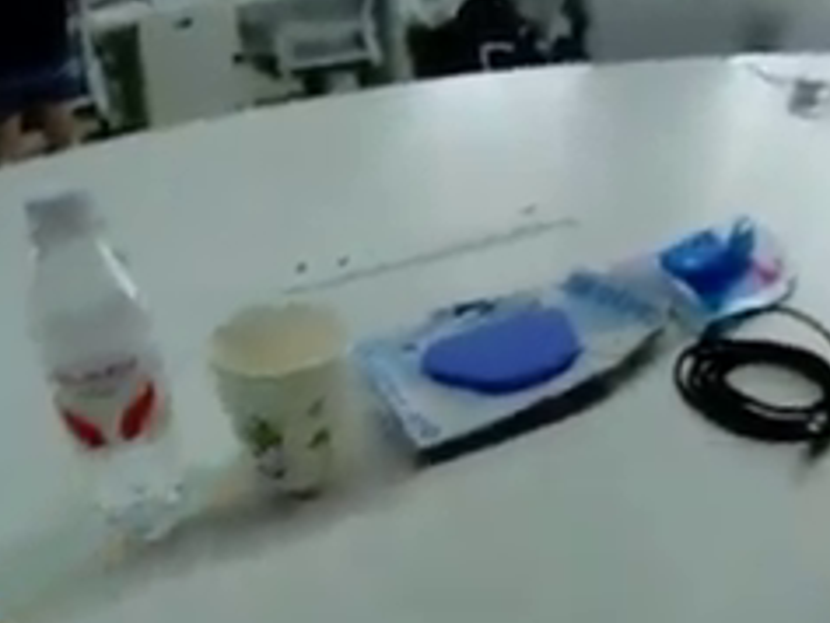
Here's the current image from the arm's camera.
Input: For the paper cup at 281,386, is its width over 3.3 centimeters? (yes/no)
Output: yes
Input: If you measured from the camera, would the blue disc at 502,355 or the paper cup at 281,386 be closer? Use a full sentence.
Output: Comparing how far the blue disc at 502,355 and the paper cup at 281,386 are from the camera, the nearer is the paper cup.
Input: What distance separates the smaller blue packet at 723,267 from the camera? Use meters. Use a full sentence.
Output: The smaller blue packet at 723,267 appears at a camera distance of 0.545 meters.
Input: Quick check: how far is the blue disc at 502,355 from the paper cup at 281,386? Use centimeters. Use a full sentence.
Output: Measured in 3D, the distance from the blue disc at 502,355 to the paper cup at 281,386 is 17.3 centimeters.
